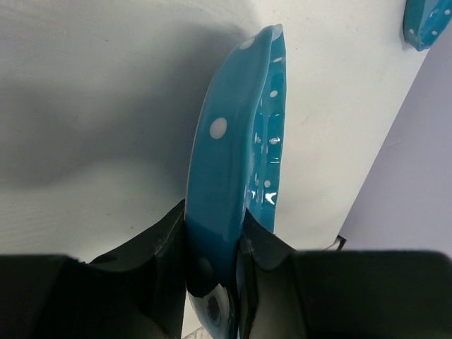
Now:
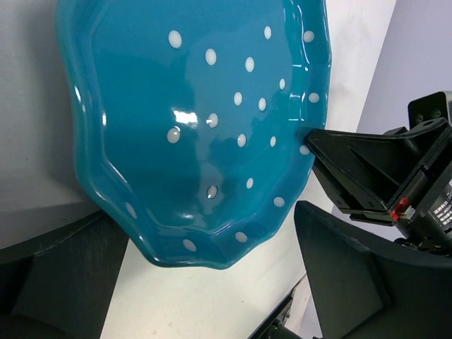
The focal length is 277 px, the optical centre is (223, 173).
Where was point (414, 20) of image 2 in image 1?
out of view
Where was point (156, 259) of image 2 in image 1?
moved
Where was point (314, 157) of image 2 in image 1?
moved
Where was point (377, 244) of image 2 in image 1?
on the gripper
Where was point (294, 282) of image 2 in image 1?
hidden
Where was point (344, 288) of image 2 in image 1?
on the gripper
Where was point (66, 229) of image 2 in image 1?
on the gripper
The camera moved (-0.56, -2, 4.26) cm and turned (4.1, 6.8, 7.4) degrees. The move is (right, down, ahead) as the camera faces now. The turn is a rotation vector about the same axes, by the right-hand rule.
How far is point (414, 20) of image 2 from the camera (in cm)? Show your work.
Match in image 1: out of view, so can't triangulate
Depth by eye ≈ 55.9 cm
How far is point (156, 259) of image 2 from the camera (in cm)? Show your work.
Match in image 1: it moved, so can't triangulate
Depth by eye ≈ 12.1 cm
